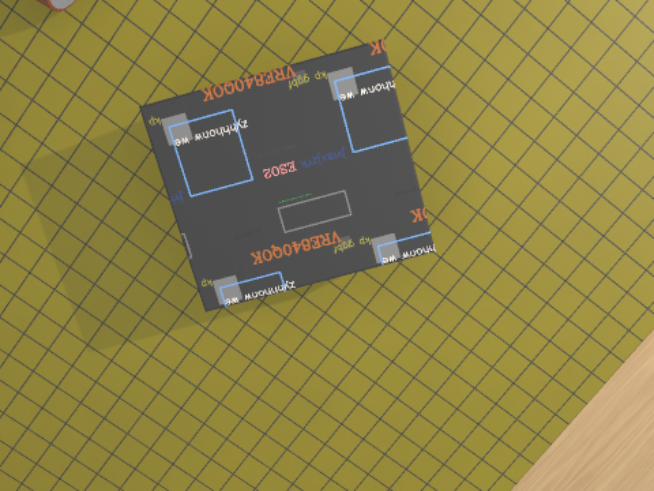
Measured from the camera, the box near (x=290, y=176) is 0.21 m away.
The distance between the lens and the spot at (x=468, y=92) is 0.24 m.
The spot at (x=299, y=70) and the box near (x=290, y=176) sit about 0.04 m from each other.
Measured from the camera, the closer of the spot at (x=151, y=454) and the spot at (x=299, y=70) is the spot at (x=299, y=70).
The depth at the spot at (x=586, y=250) is 0.25 m.
From the viewpoint of this photo, the spot at (x=284, y=41) is 0.24 m away.
